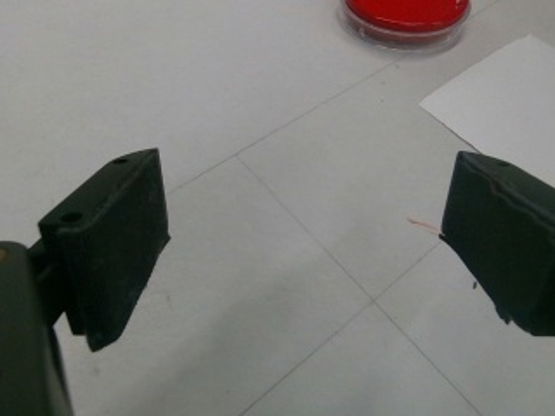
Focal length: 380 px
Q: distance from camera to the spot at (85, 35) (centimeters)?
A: Somewhere near 23.1 cm.
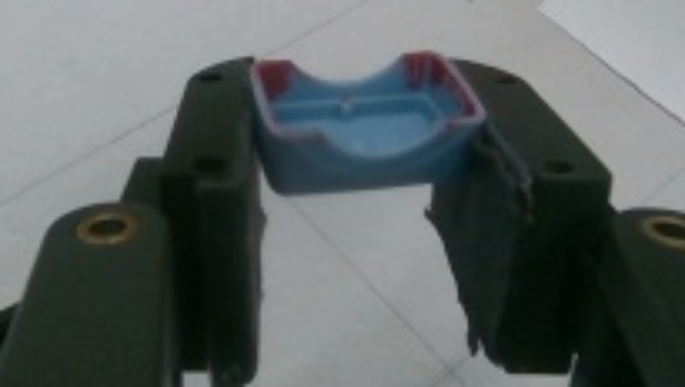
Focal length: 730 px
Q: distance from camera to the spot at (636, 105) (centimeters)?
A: Somewhere near 19.0 cm.
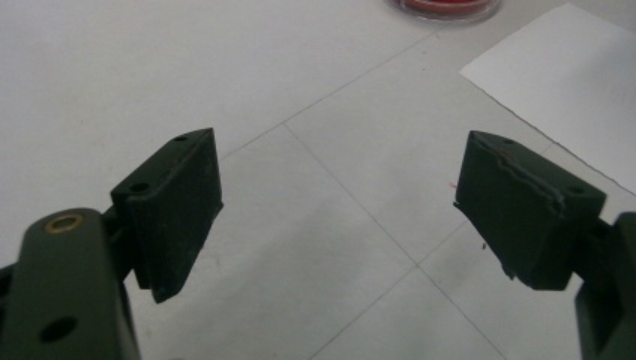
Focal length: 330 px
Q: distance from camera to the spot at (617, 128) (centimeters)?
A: Somewhere near 15.4 cm.
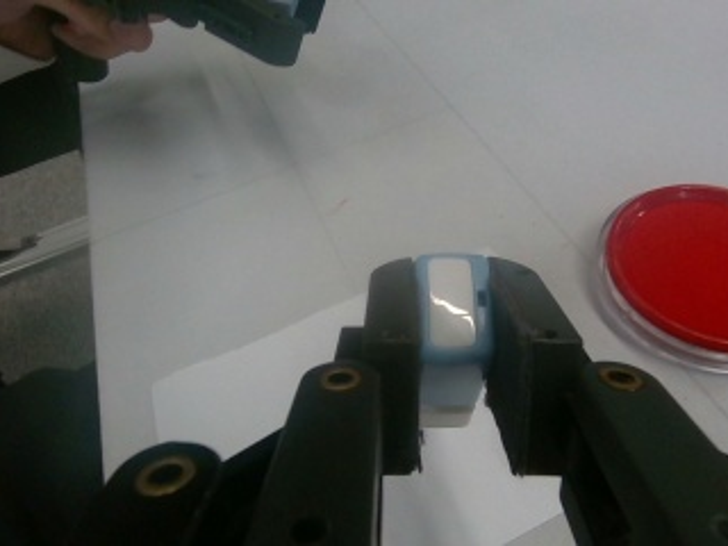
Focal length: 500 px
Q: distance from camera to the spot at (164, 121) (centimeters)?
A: Somewhere near 30.2 cm.
